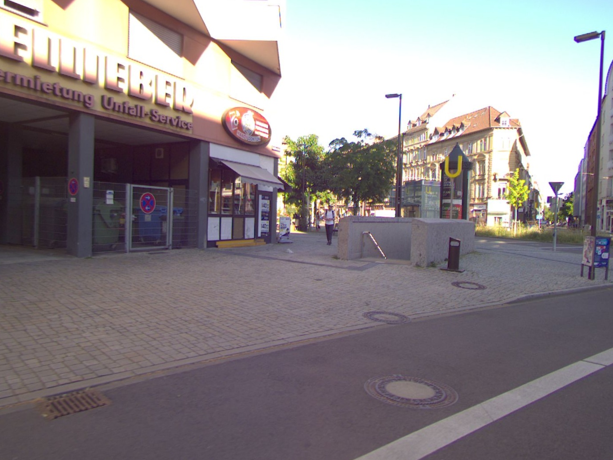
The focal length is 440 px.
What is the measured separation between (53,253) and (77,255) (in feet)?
2.01

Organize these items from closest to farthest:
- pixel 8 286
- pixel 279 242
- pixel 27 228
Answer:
pixel 8 286 → pixel 27 228 → pixel 279 242

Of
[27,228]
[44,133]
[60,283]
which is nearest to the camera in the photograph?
[60,283]

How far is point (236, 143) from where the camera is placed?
16.1 m

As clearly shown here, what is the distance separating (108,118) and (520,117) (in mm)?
74376

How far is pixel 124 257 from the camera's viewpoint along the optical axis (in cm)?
1078

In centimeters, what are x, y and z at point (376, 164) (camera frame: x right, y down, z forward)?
(455, -413, 2911)

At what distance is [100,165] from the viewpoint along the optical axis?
17541mm

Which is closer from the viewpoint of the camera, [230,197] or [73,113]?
[73,113]

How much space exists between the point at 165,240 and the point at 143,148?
4.28 metres

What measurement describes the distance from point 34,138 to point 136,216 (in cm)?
519

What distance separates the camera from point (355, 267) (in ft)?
39.0

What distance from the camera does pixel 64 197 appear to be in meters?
11.1

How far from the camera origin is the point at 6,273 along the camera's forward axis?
7866 millimetres

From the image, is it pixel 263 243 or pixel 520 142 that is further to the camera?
pixel 520 142

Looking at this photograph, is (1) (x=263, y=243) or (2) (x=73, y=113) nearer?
(2) (x=73, y=113)

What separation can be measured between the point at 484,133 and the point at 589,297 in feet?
219

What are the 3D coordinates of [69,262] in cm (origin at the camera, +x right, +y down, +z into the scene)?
(-519, 69, 944)

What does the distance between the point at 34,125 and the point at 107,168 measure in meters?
3.83

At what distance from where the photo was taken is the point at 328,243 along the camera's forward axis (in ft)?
63.0

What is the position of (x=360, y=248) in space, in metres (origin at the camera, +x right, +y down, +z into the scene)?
(1.78, 0.59, 14.80)

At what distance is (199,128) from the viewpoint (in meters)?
14.4

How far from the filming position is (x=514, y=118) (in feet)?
228
